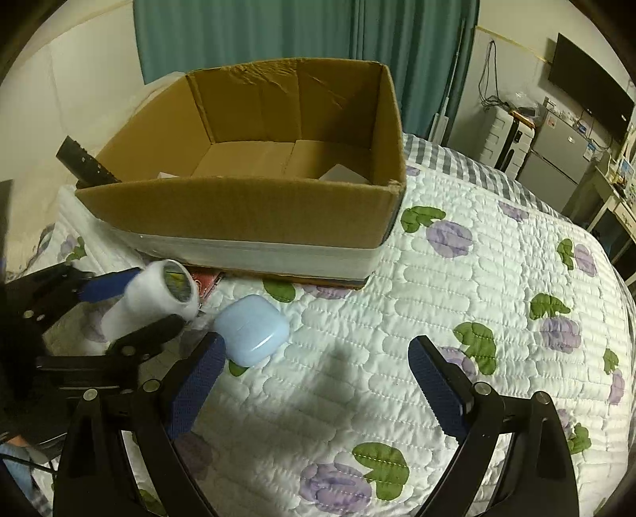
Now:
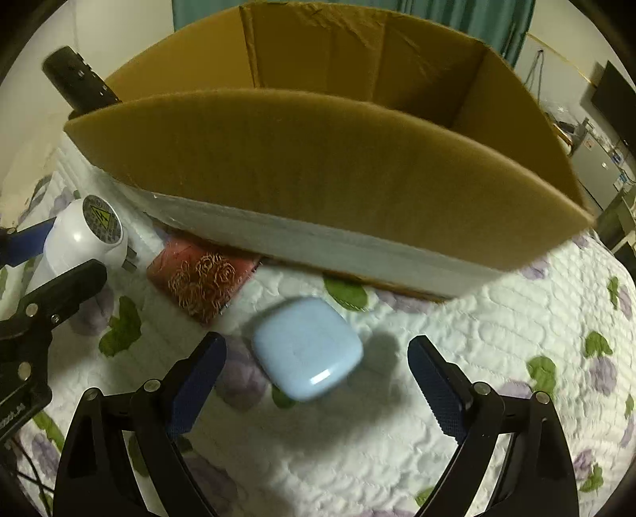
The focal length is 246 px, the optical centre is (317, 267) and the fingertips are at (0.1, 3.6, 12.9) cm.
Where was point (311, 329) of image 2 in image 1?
[252, 317]
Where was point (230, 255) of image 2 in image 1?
[197, 272]
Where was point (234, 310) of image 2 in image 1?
[204, 313]
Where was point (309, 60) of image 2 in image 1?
[246, 110]
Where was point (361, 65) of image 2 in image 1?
[286, 107]
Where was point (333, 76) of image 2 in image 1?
[267, 119]
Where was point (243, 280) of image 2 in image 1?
[207, 290]
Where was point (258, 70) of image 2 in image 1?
[210, 125]
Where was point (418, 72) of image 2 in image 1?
[331, 103]
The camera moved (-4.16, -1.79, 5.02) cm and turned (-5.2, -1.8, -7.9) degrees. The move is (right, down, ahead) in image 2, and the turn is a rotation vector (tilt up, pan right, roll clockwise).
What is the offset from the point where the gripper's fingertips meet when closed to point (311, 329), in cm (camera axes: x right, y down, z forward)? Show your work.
Match in image 1: (252, 317)
Lens distortion: too large to triangulate
Depth by eye ≈ 11.8 cm
Right of the camera = (x - centre x) × depth / focal length = (311 - 317) × 11.8 / 246 = -0.3 cm
Down from the camera = (y - centre y) × depth / focal length = (329 - 267) × 11.8 / 246 = 3.0 cm
From the fingertips = (right, down, depth) - fingertips = (-0.3, 3.0, 11.8) - (0.1, 3.6, 12.9) = (-0.4, -0.6, -1.1) cm
Is that point where the fingertips would close? yes
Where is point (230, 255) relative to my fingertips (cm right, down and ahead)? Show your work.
Match in image 1: (197, 272)
Lens distortion: too large to triangulate
Depth by eye ≈ 14.9 cm
Right of the camera ≈ -5.6 cm
Down from the camera ≈ -0.8 cm
From the fingertips = (right, down, depth) - fingertips = (-5.6, -0.8, 14.9) - (0.1, 3.6, 12.9) = (-5.7, -4.4, 2.0) cm
Is that point where the fingertips would close? no
